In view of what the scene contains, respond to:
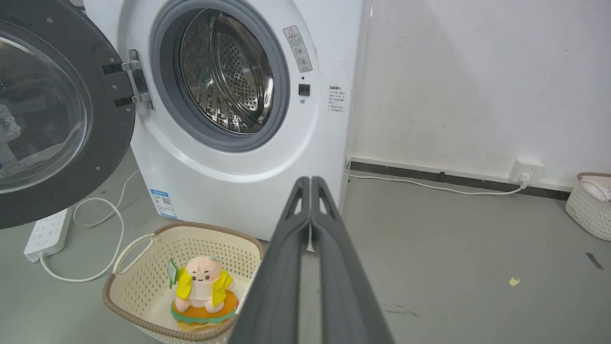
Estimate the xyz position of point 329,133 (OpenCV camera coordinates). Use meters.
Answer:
(0.051, -0.073, 0.474)

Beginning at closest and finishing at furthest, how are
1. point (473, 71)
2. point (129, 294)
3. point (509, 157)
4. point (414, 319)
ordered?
1. point (129, 294)
2. point (414, 319)
3. point (473, 71)
4. point (509, 157)

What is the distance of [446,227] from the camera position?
31.93 inches

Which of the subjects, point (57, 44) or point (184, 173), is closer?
point (57, 44)

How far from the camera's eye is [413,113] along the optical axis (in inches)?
36.38

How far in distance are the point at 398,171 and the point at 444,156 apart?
192 mm

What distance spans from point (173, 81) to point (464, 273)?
0.945 metres

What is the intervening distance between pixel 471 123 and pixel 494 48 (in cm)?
26.6

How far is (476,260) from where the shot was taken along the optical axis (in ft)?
2.268

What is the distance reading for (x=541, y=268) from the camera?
659 millimetres

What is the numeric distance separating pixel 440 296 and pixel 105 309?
0.849 metres

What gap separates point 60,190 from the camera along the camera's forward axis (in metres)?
0.487

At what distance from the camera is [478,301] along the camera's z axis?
58.3 cm

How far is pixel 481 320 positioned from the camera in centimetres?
54.3

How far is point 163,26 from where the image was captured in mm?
483

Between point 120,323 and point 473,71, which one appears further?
point 473,71

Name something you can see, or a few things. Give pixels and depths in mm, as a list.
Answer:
- door [53, 115]: 434 mm

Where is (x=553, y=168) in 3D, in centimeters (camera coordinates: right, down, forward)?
(98.5, -0.5, 87.9)
